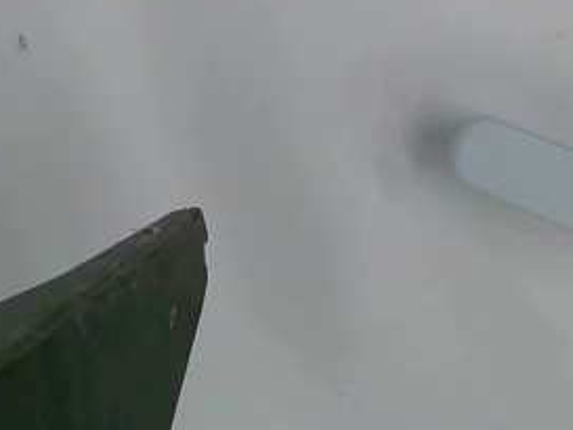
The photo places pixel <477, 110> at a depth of 12.8 inches.
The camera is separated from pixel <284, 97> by 13.5 inches.
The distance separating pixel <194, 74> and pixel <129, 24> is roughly 1.4 inches.
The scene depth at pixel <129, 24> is 14.0 inches.
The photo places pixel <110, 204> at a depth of 14.2 inches.
